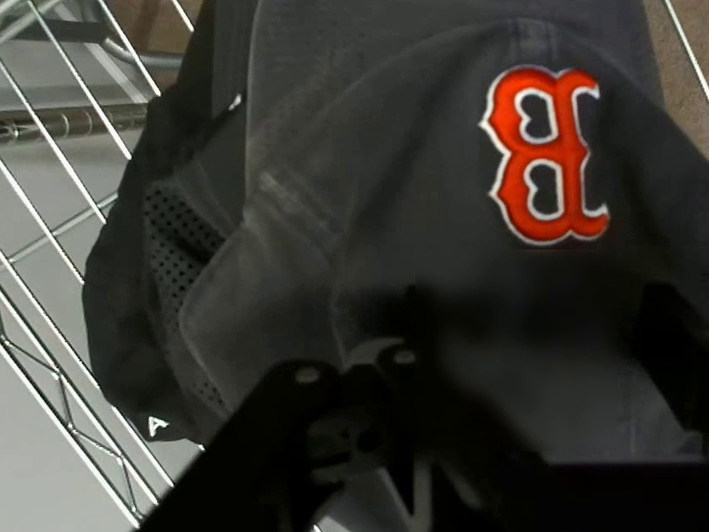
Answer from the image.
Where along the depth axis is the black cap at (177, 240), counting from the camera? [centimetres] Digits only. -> 24.5
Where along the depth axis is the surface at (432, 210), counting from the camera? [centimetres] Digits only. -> 16.8
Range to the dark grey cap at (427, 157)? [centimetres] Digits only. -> 17.1
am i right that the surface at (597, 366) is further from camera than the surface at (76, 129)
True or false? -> false
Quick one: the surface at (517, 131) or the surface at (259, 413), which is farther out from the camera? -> surface at (517, 131)
